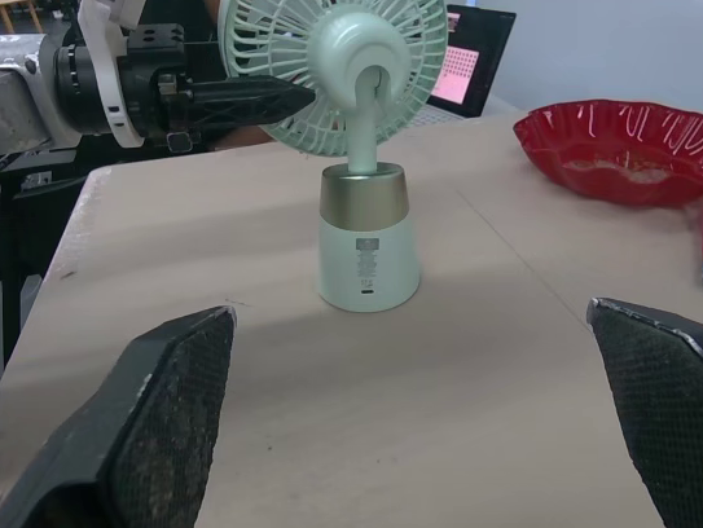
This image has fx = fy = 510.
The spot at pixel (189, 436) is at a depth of 76 millimetres.
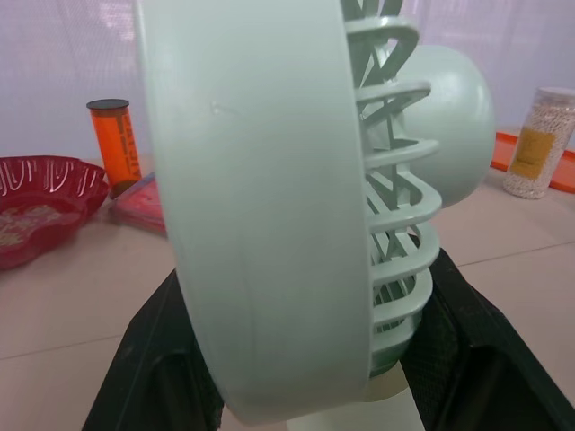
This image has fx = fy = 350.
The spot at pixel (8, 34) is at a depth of 549 millimetres.
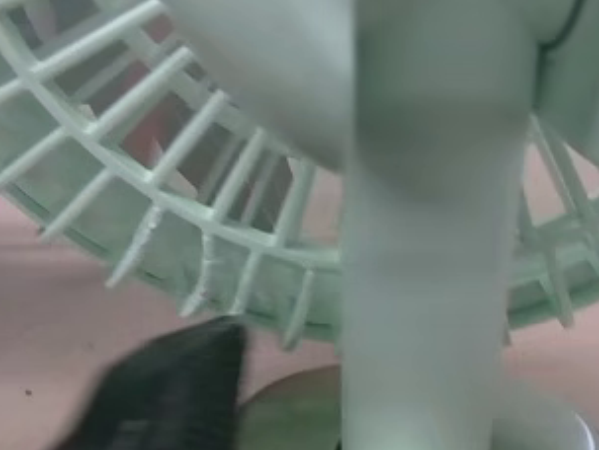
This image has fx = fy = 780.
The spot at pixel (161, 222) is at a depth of 111 millimetres.
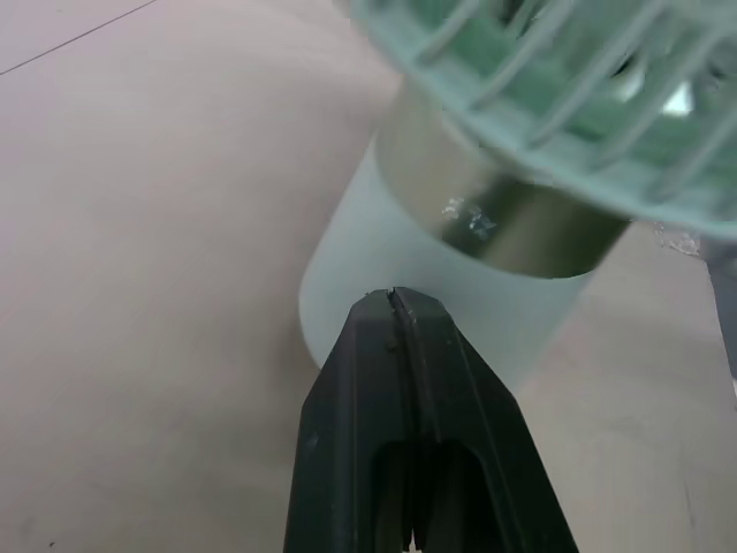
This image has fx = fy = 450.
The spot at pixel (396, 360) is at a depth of 68 millimetres.
